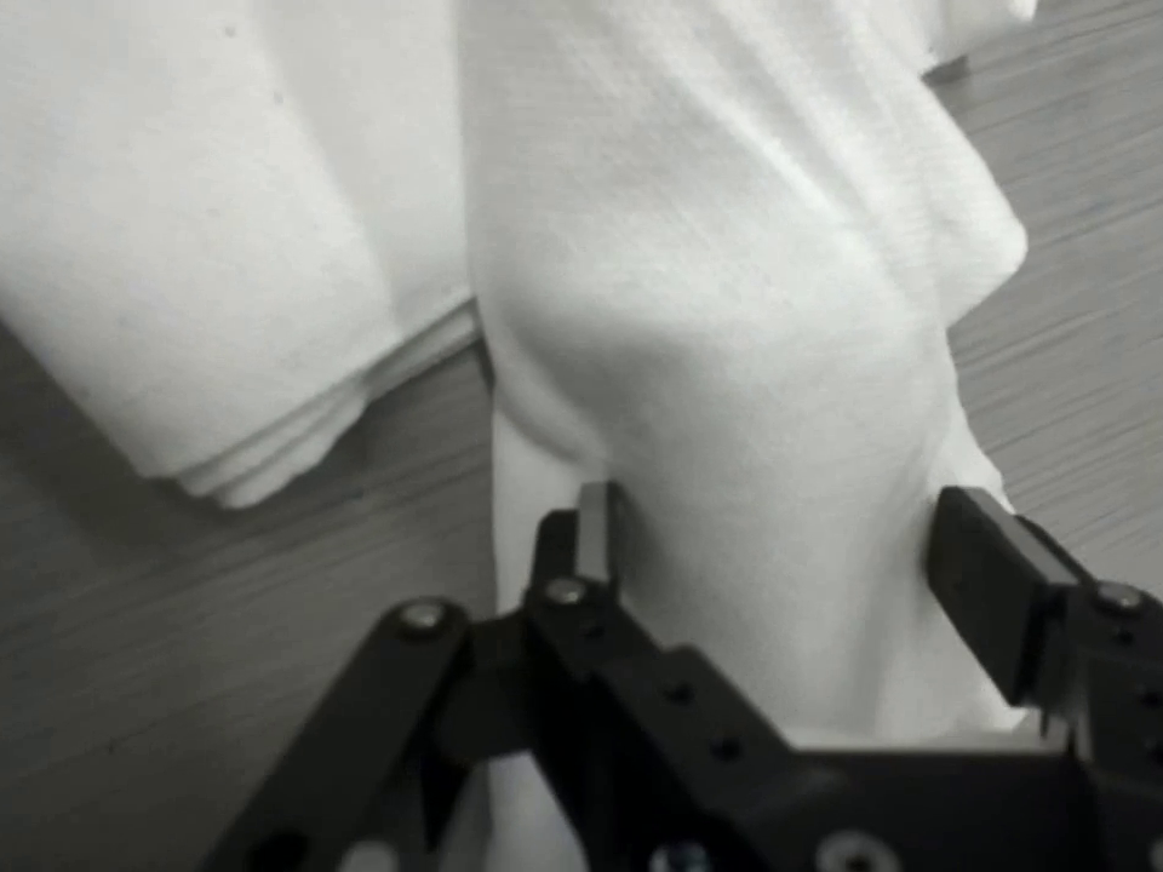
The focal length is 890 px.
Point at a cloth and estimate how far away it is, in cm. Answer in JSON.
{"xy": [744, 231], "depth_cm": 13.6}
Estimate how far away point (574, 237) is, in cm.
13.7
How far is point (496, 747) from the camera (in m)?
0.12
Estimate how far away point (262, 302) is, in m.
0.13
